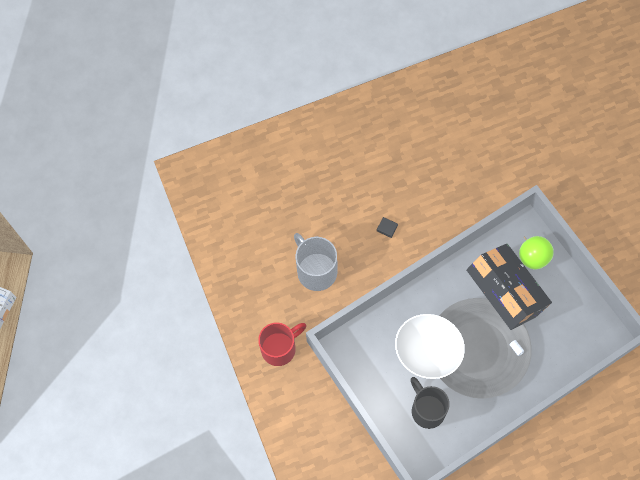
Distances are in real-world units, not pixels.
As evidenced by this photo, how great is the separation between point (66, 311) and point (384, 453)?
3.900 feet

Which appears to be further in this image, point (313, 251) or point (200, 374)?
point (200, 374)

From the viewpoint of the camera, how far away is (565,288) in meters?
2.444

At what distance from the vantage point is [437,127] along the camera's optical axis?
2.580 meters

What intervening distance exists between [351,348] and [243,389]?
0.246 meters

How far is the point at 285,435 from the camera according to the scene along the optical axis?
2.351 meters

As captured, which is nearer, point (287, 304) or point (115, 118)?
point (287, 304)

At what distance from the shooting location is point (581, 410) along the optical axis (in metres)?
2.358

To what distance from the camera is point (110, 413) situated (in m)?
3.016

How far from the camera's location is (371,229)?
2500 millimetres

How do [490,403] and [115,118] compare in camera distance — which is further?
[115,118]

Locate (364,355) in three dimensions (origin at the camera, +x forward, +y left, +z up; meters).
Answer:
(2.402, -0.095, -0.247)

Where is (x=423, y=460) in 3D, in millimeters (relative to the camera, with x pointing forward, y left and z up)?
(2326, -214, -456)

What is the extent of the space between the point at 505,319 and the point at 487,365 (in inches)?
4.21

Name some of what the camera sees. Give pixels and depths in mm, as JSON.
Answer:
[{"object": "plate", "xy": [486, 350], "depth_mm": 2397}]

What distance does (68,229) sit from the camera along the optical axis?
10.477 feet

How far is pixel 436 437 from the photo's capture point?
7.681ft

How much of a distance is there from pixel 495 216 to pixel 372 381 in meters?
0.443
